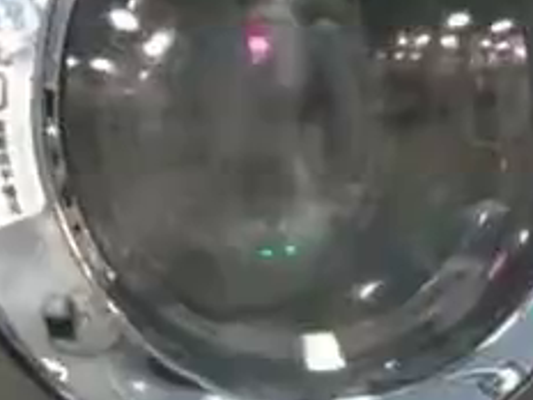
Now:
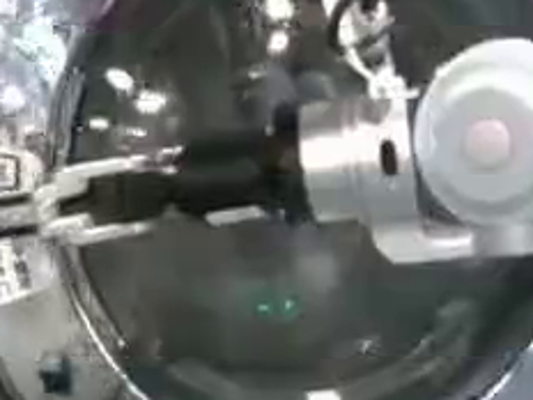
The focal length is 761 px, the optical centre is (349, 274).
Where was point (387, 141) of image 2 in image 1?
moved
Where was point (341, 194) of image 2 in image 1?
moved
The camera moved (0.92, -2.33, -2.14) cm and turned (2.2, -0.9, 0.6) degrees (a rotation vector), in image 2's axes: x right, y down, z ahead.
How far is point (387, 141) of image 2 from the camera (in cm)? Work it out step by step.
Same point in image 1: it moved, so can't triangulate
Estimated depth ~ 36.4 cm
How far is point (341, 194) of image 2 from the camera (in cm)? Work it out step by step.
Same point in image 1: it moved, so can't triangulate
Estimated depth ~ 37.9 cm
